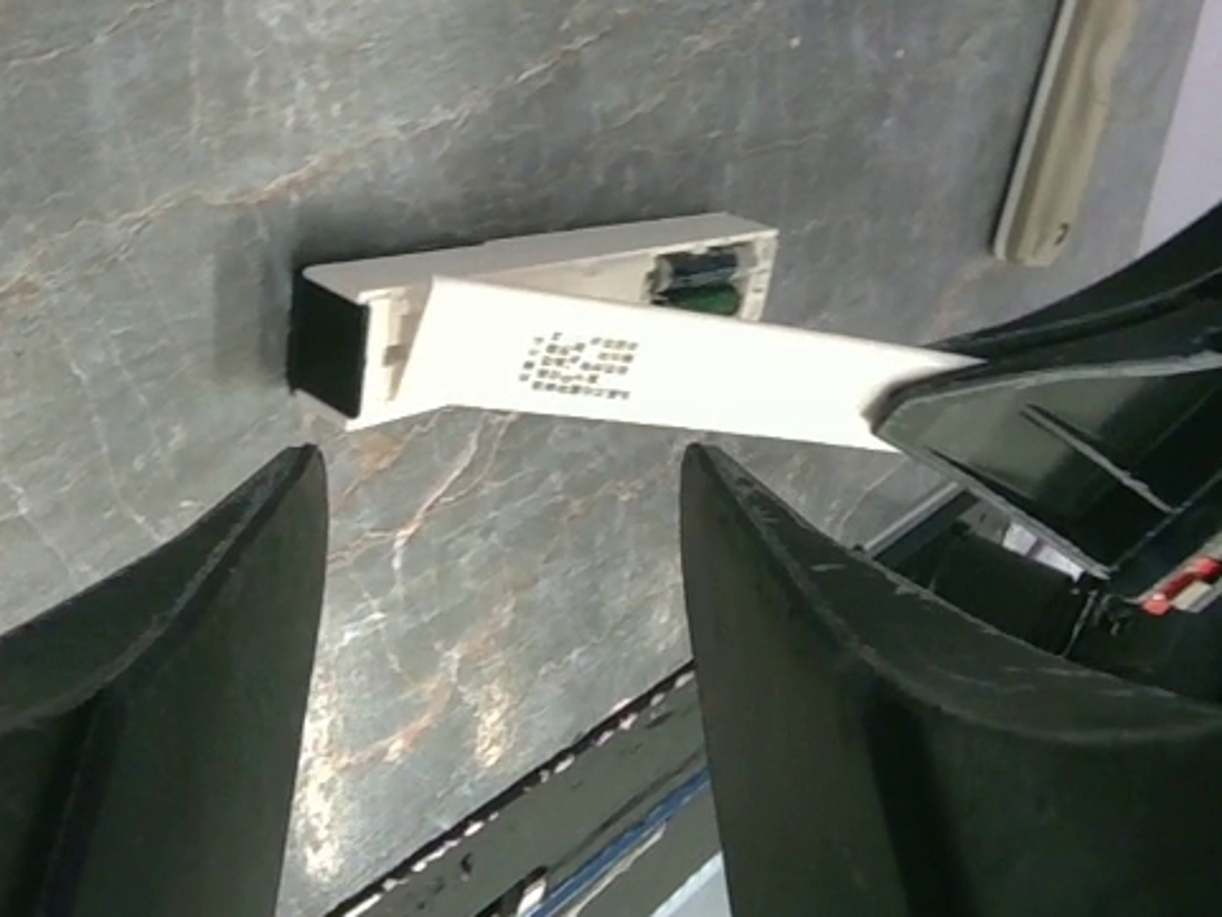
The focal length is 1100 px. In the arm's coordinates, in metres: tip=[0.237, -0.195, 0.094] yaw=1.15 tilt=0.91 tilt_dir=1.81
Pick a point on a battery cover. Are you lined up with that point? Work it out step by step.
Battery cover: pixel (641, 367)
Spot straight below the gripper: (176, 315)
Gap right in the picture ≈ 0.081 m
Gap up in the picture ≈ -0.021 m
Picture right, in the arm's axes = (cos(yaw), sin(yaw)) = (cos(1.15), sin(1.15)) = (0.408, 0.913)
Picture up, in the arm's axes = (-sin(yaw), cos(yaw)) = (-0.913, 0.408)
Move = gap right × picture right + gap up × picture up = 0.081 × (0.408, 0.913) + (-0.021) × (-0.913, 0.408) = (0.052, 0.065) m
New position = tip + move = (0.237, -0.195) + (0.052, 0.065) = (0.289, -0.130) m
Length of the move = √(0.052² + 0.065²) = 0.083 m
Lined up (within 0.02 m)? 0.083 ≥ 0.02, so no
